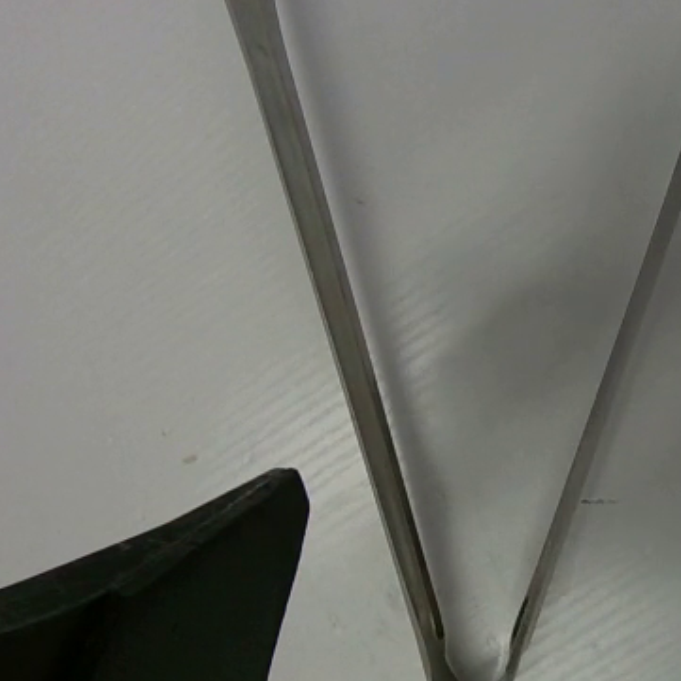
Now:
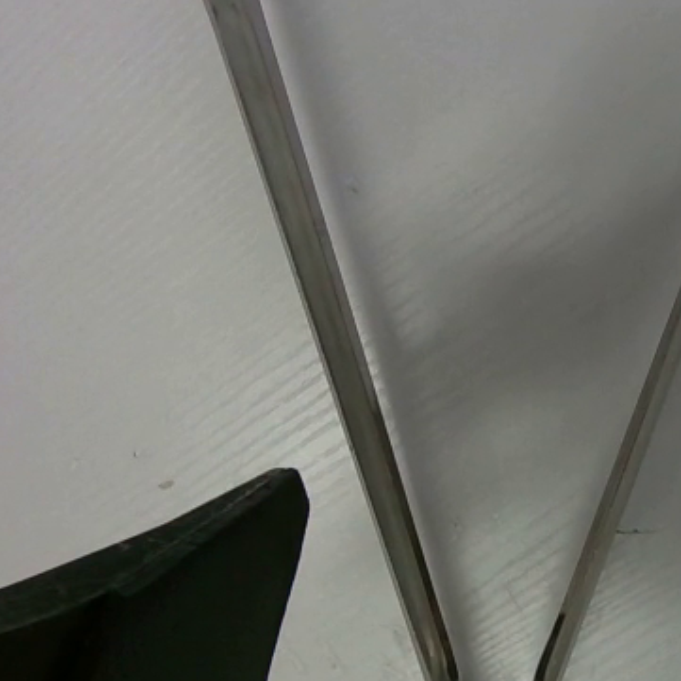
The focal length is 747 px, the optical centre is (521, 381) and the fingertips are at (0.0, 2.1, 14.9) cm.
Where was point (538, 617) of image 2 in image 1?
[514, 581]
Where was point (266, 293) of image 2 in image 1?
[284, 290]
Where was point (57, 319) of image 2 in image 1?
[101, 313]
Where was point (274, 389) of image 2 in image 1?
[287, 375]
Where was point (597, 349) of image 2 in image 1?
[568, 339]
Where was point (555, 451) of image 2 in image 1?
[532, 433]
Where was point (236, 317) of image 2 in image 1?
[257, 311]
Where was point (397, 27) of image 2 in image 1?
[399, 61]
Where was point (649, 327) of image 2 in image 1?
[611, 319]
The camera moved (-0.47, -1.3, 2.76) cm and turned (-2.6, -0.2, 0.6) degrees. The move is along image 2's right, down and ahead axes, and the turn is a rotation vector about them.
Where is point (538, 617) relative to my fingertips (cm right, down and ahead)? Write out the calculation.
In image 1: (514, 581)
Lens distortion: small
Without the rotation = (514, 581) rotated by (2.6, 0.2, -0.6) degrees = (519, 545)
Shift in y = 545 - 617 = -72 px
Pixels from centre = 545 - 381 = 164 px
Depth = (focal length * move down - pixels from centre * move ahead) / shift = (747 * (-1.3) - 164 * 2.76) / (-72) = (-971.1 - 452.64) / (-72) = -1423.74 / (-72) = 19.8 cm
Right of the camera = (x - centre x) * depth / focal length = (538 - 521) * 19.8 / 747 = 0.5 cm
Down from the camera = (y - centre y) * depth / focal length = (617 - 381) * 19.8 / 747 = 6.3 cm
From the fingertips = (right, down, depth) - fingertips = (0.5, 6.3, 19.8) - (0.0, 2.1, 14.9) = (0.5, 4.2, 4.9) cm
Is that point where the fingertips would close? no
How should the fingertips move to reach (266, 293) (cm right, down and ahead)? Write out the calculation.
In image 1: (284, 290)
Lens distortion: small
Without the rotation = (284, 290) rotated by (2.6, 0.2, -0.6) degrees = (284, 258)
Shift in y = 258 - 293 = -35 px
Pixels from centre = 258 - 381 = -123 px
Depth = (focal length * move down - pixels from centre * move ahead) / shift = (747 * (-1.3) - (-123) * 2.76) / (-35) = (-971.1 - (-339.48)) / (-35) = -631.62 / (-35) = 18.0 cm
Right of the camera = (x - centre x) * depth / focal length = (266 - 521) * 18.0 / 747 = -6.1 cm
Down from the camera = (y - centre y) * depth / focal length = (293 - 381) * 18.0 / 747 = -2.1 cm
From the fingertips = (right, down, depth) - fingertips = (-6.1, -2.1, 18.0) - (0.0, 2.1, 14.9) = (-6.1, -4.2, 3.1) cm
Is that point where the fingertips would close? no
